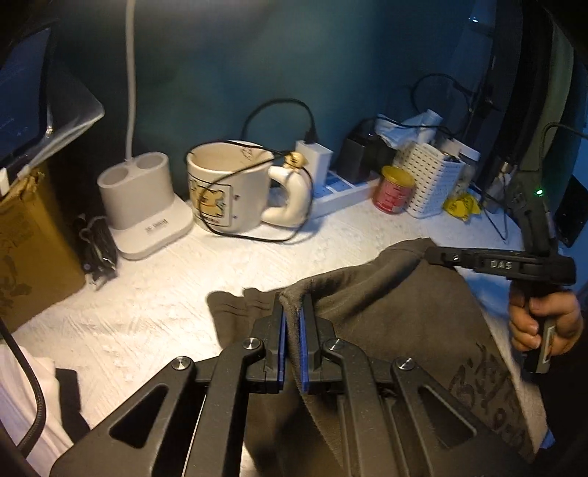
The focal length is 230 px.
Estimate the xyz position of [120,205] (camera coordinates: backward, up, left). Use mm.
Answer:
(-189, 40, 185)

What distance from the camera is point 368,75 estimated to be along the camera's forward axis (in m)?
0.229

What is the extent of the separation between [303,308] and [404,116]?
391 mm

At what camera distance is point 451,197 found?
0.351m

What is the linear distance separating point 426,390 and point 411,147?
1.177 ft

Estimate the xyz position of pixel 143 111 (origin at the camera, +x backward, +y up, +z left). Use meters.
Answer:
(-0.169, 0.138, 0.157)

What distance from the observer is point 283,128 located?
0.268 meters

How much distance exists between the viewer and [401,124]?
0.291 meters

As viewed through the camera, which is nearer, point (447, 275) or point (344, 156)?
point (447, 275)

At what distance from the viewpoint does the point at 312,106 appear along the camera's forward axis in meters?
0.250

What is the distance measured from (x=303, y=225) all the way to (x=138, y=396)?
0.835 feet

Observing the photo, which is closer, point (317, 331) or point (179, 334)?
point (317, 331)

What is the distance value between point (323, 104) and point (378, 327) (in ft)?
0.860

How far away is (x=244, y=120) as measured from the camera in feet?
0.826

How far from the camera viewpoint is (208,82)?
0.605 feet

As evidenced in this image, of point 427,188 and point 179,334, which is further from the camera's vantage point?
point 427,188

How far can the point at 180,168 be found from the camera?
24.8 centimetres

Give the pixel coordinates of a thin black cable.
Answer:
[259, 240]
